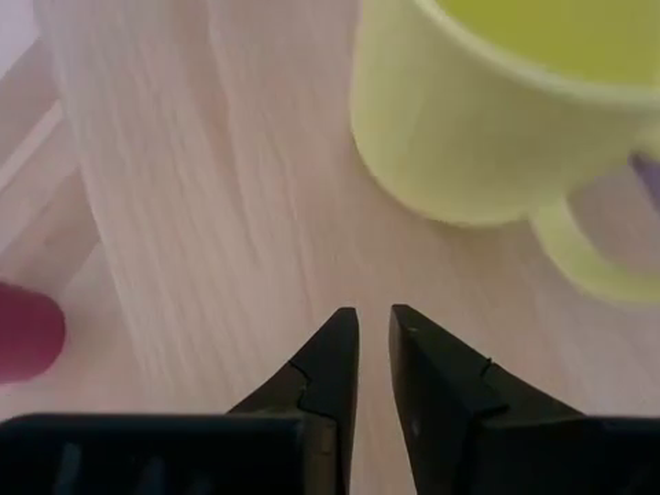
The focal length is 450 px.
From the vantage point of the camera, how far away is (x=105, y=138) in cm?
16.9

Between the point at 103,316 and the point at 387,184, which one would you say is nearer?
the point at 387,184

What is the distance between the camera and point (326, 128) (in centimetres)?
17.4

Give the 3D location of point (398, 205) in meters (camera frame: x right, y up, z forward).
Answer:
(0.025, 0.016, 0.167)

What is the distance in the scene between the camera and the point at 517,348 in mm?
155

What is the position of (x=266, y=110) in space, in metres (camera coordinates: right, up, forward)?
(-0.025, 0.054, 0.175)

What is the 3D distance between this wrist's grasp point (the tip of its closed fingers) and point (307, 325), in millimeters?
48

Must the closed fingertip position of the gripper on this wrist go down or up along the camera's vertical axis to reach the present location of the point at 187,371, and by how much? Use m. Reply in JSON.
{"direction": "down", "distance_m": 0.022}

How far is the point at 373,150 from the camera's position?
149mm

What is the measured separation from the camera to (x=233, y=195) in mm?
165

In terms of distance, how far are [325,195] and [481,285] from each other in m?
0.065

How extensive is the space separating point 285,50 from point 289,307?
0.346ft

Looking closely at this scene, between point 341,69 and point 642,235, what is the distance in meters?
0.132

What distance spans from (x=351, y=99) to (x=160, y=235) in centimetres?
8.7

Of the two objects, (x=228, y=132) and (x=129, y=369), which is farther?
(x=129, y=369)

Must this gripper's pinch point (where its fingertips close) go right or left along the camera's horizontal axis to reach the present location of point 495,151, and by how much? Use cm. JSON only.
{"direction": "right", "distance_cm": 3.0}

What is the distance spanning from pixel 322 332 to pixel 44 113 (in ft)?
1.129

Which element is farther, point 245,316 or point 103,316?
point 103,316

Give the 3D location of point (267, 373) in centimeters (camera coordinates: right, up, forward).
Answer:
(-2.1, -4.2, 14.9)

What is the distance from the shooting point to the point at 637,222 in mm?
168

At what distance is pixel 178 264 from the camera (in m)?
0.158

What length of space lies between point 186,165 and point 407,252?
0.292 feet

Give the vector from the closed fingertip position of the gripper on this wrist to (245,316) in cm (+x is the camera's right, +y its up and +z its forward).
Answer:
(-3.8, -0.4, 4.4)

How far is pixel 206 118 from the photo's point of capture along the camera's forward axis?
0.568 feet

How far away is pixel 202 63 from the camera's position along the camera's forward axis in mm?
180
